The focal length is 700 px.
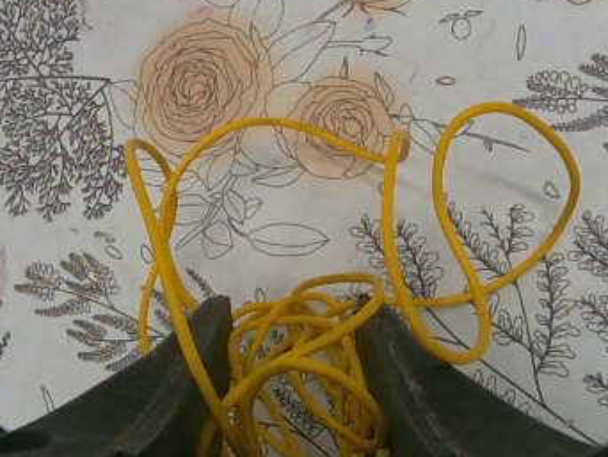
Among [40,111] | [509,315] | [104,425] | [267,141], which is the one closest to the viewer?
[104,425]

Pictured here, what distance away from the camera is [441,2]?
17.0 centimetres

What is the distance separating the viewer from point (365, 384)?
123mm

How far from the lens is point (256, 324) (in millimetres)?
162

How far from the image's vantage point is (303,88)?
0.584 feet

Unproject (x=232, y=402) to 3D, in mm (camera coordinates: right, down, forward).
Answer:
(-12, 30, 120)

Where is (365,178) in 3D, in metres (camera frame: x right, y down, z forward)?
(0.015, -0.012, 0.169)

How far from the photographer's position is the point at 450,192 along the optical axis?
16.2 cm

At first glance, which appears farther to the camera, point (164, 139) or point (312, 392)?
point (164, 139)

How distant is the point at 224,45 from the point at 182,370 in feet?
0.366

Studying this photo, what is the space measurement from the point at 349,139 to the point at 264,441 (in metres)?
0.076

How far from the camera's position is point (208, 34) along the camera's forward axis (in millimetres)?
189

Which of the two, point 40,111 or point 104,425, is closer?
point 104,425

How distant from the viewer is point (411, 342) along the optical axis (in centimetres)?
11.2

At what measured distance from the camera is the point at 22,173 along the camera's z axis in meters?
0.202

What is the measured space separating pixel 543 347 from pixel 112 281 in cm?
11.0

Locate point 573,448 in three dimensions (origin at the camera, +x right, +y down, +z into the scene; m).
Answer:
(0.028, 0.023, 0.072)

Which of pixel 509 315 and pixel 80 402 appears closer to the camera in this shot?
pixel 80 402

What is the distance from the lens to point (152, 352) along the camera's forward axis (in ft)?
0.354

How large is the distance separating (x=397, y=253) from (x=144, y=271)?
0.067m

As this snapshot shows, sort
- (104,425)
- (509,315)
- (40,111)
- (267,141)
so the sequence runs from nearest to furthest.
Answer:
(104,425), (509,315), (267,141), (40,111)

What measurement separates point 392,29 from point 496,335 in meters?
0.078

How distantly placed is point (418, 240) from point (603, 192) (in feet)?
0.136
